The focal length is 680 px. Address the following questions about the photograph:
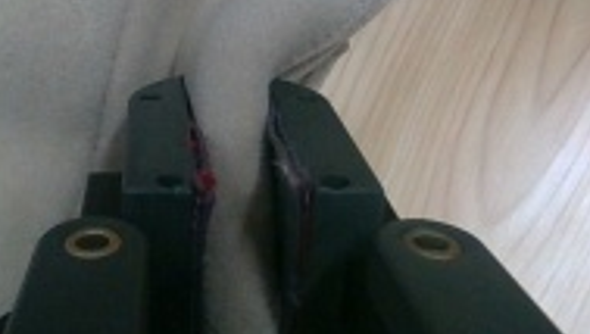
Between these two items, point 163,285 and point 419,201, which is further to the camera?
point 419,201

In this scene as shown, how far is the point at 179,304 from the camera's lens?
0.081 meters

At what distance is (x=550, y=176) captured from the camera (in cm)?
21.2

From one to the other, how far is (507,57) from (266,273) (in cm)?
15.6

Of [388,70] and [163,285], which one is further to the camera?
[388,70]

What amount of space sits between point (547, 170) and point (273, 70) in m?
0.132

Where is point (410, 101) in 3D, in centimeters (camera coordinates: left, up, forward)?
(-3.4, 2.1, 21.9)

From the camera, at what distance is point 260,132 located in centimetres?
9.8

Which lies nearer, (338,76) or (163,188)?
(163,188)

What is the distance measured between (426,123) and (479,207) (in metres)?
0.029

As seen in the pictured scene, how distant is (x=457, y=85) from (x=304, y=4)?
0.118 m

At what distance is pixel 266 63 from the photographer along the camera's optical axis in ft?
0.341

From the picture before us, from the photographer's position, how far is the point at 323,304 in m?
0.083

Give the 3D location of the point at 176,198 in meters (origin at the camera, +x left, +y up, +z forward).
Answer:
(0.014, -0.004, 0.078)

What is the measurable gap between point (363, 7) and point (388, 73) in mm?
109

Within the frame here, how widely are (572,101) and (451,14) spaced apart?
0.143 ft

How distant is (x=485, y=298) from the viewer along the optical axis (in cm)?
7.0

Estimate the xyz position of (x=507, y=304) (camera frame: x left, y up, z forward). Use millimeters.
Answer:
(-19, -13, 69)

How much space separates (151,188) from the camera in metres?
0.077

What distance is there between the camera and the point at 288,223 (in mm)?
85

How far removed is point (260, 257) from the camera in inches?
3.56
